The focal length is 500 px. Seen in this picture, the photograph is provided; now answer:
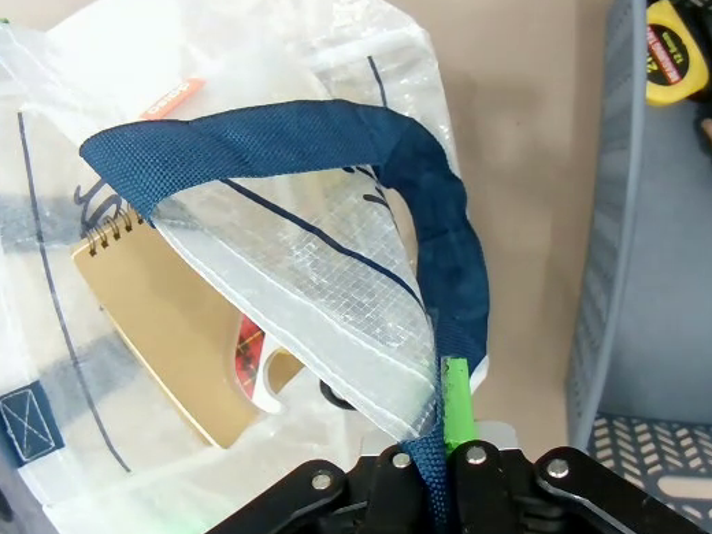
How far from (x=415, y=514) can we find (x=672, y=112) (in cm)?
30.3

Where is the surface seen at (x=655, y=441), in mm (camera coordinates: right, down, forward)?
(198, 114, 271)

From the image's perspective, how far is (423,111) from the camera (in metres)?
0.28

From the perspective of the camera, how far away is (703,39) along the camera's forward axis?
0.777 ft

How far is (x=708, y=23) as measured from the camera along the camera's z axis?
0.777ft

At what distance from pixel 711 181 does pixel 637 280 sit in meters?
0.09

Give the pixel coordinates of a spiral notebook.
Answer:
(169,326)

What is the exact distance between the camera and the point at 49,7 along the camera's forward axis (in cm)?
37.3

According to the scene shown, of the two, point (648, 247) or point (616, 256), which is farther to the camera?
point (648, 247)

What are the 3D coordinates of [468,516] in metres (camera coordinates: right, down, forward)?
(0.020, 0.045, 0.080)

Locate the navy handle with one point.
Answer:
[327, 147]

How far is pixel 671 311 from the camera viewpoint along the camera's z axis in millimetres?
291

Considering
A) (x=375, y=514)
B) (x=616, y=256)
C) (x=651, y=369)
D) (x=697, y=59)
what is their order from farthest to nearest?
1. (x=651, y=369)
2. (x=697, y=59)
3. (x=616, y=256)
4. (x=375, y=514)

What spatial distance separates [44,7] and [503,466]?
20.96 inches

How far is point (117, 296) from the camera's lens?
24.1 cm

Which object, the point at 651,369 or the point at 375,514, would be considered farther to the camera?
the point at 651,369

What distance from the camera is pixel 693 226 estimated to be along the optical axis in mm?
276

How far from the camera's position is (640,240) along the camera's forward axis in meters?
0.29

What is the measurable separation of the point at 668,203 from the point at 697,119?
0.199 feet
